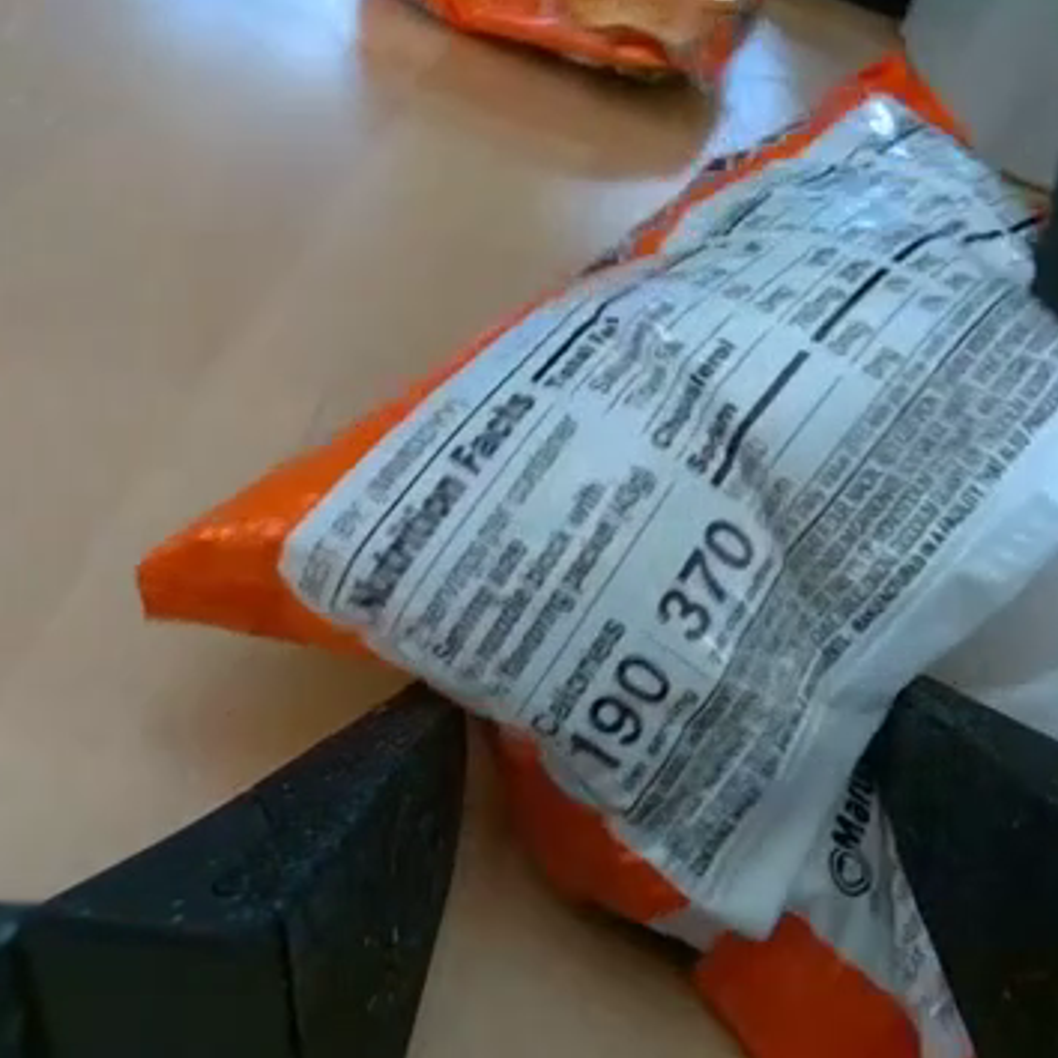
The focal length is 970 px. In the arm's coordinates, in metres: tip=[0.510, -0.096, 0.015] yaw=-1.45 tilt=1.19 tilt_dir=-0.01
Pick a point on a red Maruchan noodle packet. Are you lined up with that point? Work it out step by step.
Red Maruchan noodle packet: at (781, 482)
Where the gripper would land if lowered vertically: (669, 707)
Offset right in the image ≈ 0.000 m
Offset up in the image ≈ 0.005 m
Image right, in the arm's axes = (cos(yaw), sin(yaw)) = (cos(-1.45), sin(-1.45)) = (0.121, -0.993)
Image up, in the arm's axes = (-sin(yaw), cos(yaw)) = (0.993, 0.121)
Move = offset right × image right + offset up × image up = 0.000 × (0.121, -0.993) + 0.005 × (0.993, 0.121) = (0.005, 0.001) m
Goal = tip + move = (0.510, -0.096) + (0.005, 0.001) = (0.515, -0.095) m
Distance to move = √(0.005² + 0.001²) = 0.005 m
Lined up (within 0.02 m)? 0.005 < 0.02, so yes
